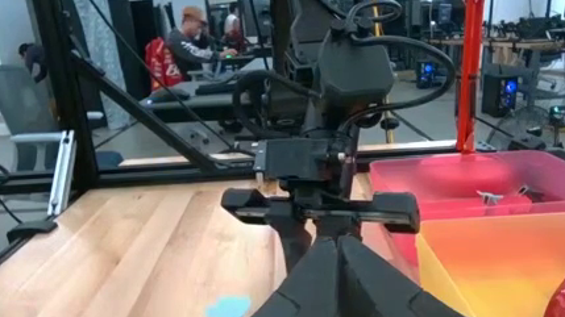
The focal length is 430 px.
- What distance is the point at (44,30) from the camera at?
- 27.1 inches
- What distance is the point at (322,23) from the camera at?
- 18.2 inches
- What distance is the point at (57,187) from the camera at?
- 27.3 inches
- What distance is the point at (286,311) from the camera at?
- 2.6 inches
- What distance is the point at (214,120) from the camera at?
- 50.7 inches
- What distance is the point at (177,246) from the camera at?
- 20.9 inches
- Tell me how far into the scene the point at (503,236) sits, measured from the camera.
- 16.0 inches
